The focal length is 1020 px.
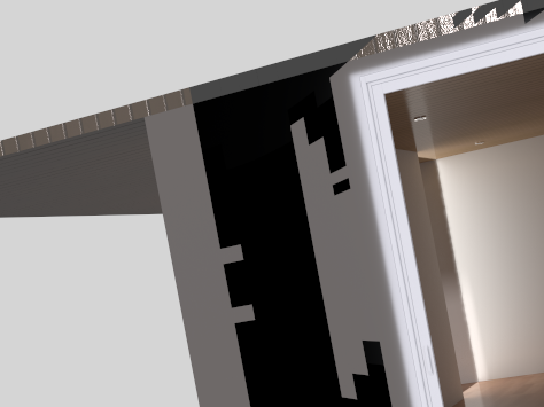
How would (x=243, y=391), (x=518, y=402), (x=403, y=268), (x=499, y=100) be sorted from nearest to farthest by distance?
(x=403, y=268) < (x=243, y=391) < (x=499, y=100) < (x=518, y=402)

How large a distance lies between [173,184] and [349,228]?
3.81ft

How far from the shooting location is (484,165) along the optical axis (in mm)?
11826

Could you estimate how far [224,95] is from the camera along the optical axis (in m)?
6.07

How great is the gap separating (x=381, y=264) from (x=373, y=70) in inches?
42.2

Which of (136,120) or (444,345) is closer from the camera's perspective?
(136,120)

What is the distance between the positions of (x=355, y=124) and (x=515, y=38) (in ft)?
3.26

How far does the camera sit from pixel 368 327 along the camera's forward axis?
5678 mm

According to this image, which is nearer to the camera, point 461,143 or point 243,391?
point 243,391

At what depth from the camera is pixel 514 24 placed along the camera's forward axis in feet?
17.5

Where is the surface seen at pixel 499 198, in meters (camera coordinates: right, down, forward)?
(2.66, -0.06, 11.75)

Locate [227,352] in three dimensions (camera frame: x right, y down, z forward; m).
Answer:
(-0.26, 0.89, 6.07)

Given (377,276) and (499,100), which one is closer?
(377,276)

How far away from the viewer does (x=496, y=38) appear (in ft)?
17.6

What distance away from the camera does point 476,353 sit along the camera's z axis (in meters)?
11.9

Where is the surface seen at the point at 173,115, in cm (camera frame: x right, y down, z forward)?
(-58, -52, 621)

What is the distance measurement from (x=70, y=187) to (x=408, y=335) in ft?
13.6

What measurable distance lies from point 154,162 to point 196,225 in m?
0.48

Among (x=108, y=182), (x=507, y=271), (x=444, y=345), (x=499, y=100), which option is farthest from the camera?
(x=507, y=271)

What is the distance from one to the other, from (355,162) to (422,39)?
2.50 ft

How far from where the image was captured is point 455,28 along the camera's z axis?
5463 millimetres

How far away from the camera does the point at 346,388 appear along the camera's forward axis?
574 centimetres

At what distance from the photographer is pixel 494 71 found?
271 inches
